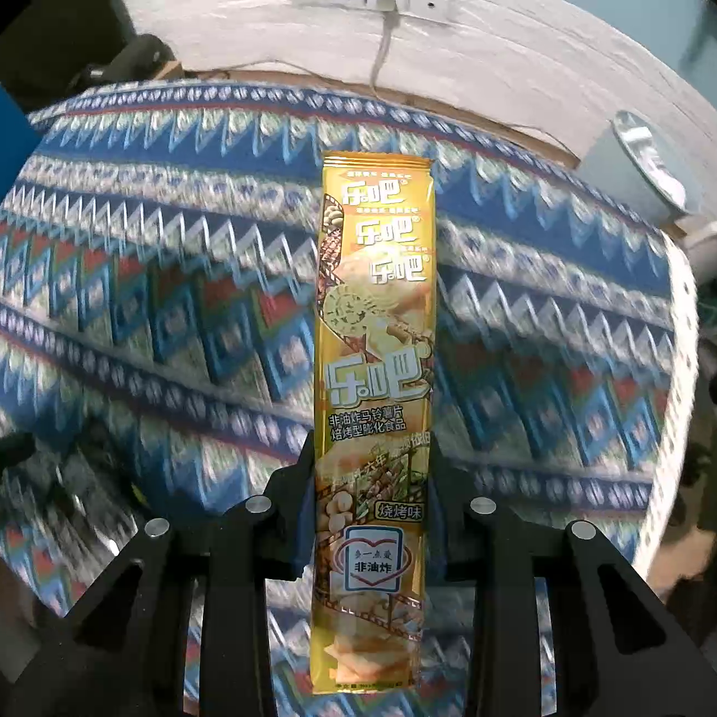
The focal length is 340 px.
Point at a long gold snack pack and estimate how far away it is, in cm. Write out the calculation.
Location: (375, 353)
Edge pixels: (314, 422), (430, 426)
Span in the image = √((430 − 314)² + (426 − 422)²) = 116 px
Actual span ≈ 3.1 cm
Depth = focal length × actual span / span in the image = 340 × 3.1 / 116 = 9.1 cm
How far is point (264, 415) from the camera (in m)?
0.17
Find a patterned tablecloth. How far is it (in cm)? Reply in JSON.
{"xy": [137, 308], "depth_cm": 16.9}
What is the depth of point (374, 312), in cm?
9.3
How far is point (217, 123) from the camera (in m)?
0.18
